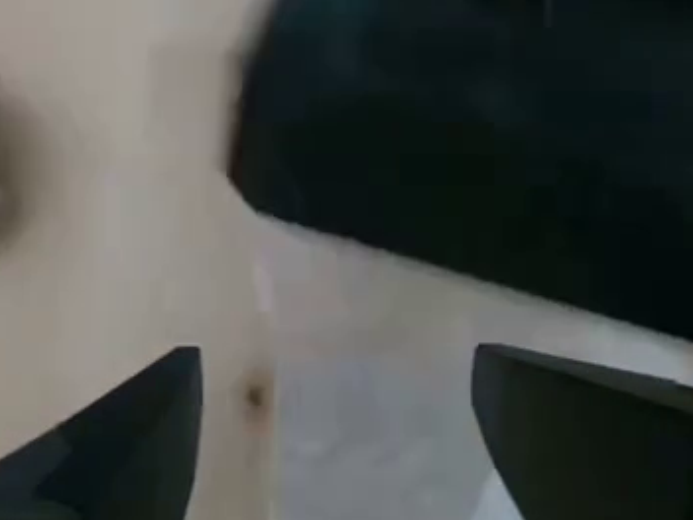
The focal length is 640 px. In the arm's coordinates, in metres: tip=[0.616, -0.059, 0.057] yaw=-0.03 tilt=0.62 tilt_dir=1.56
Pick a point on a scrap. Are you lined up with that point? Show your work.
Scrap: at (373, 454)
Going straight down, the gripper lands at: (319, 389)
Offset right in the image ≈ 0.013 m
Offset up in the image ≈ -0.016 m
Image right, in the arm's axes = (cos(yaw), sin(yaw)) = (cos(-0.03), sin(-0.03)) = (1.000, -0.030)
Image up, in the arm's axes = (-sin(yaw), cos(yaw)) = (0.030, 1.000)
Move = offset right * image right + offset up * image up = 0.013 * (1.000, -0.030) + (-0.016) * (0.030, 1.000) = (0.013, -0.016) m
Goal = tip + move = (0.616, -0.059) + (0.013, -0.016) = (0.629, -0.075) m
Distance to move = sqrt(0.013^2 + (-0.016)^2) = 0.021 m
Lined up (within 0.02 m)? 0.021 >= 0.02, so no
